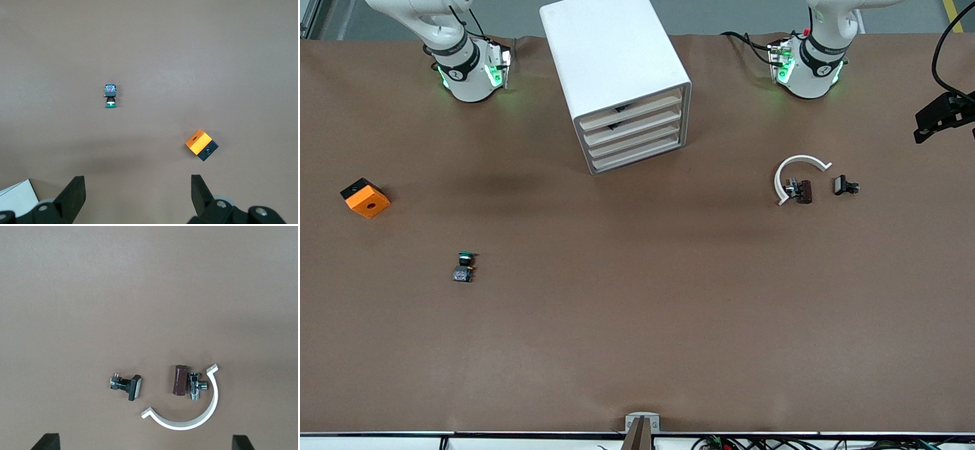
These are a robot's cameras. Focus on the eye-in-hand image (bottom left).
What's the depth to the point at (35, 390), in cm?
about 67.1 centimetres
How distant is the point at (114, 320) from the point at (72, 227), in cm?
about 20.3 centimetres
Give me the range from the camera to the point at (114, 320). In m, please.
about 0.625 metres
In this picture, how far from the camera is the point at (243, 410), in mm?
about 642 millimetres
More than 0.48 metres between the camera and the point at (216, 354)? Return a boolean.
true
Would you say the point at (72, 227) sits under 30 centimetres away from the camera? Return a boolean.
false
